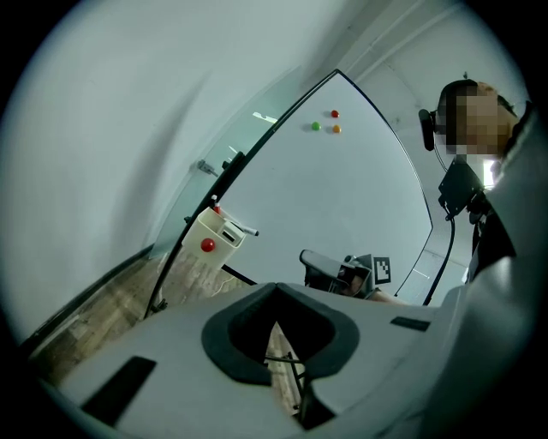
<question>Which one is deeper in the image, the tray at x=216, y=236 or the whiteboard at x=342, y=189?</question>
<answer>The whiteboard</answer>
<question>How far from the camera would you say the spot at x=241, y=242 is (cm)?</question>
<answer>Roughly 30.4 centimetres</answer>
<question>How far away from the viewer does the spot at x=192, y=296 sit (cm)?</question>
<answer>Roughly 96.5 centimetres</answer>
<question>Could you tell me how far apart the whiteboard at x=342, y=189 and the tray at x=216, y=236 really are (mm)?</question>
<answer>Roughly 412 millimetres</answer>
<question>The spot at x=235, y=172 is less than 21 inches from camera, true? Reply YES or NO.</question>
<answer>YES</answer>
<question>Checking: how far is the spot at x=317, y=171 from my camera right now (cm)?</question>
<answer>Roughly 38.2 centimetres</answer>
